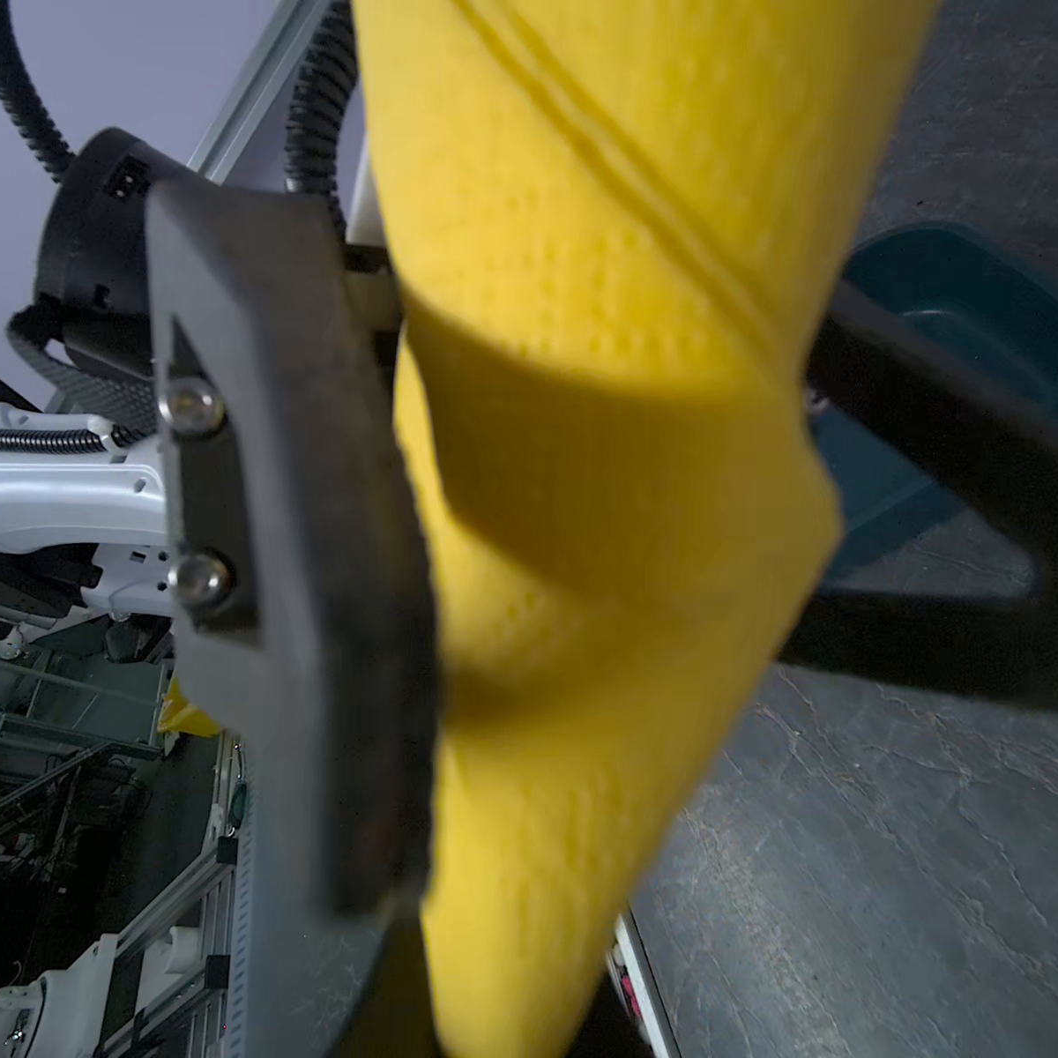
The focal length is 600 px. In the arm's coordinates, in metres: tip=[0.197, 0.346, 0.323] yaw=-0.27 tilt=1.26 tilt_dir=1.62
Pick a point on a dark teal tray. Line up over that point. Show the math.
Dark teal tray: at (971, 295)
Going straight down, the gripper lands at: (952, 941)
Error right in the image ≈ 0.142 m
Error up in the image ≈ 0.297 m
Image right, in the arm's axes = (cos(yaw), sin(yaw)) = (cos(-0.27), sin(-0.27)) = (0.964, -0.267)
Image up, in the arm's axes = (-sin(yaw), cos(yaw)) = (0.267, 0.964)
Move = error right × image right + error up × image up = 0.142 × (0.964, -0.267) + 0.297 × (0.267, 0.964) = (0.216, 0.248) m
Target = tip + move = (0.197, 0.346) + (0.216, 0.248) = (0.413, 0.594) m
Distance to move = √(0.216² + 0.248²) = 0.329 m
Lined up to begin with (within 0.02 m)? 0.329 ≥ 0.02, so no
